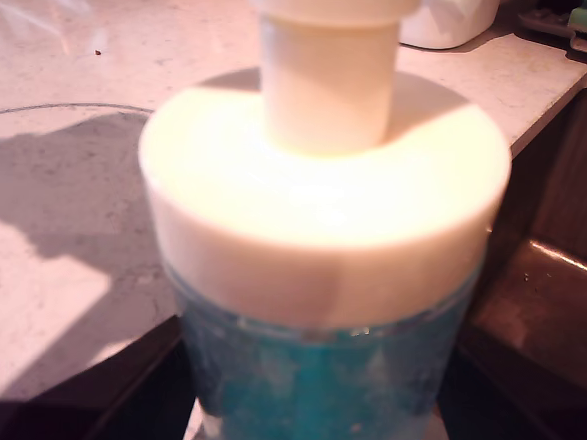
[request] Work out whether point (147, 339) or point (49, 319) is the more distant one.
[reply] point (49, 319)
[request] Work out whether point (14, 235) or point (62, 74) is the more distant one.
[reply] point (62, 74)
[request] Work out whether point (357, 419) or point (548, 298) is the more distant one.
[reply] point (548, 298)
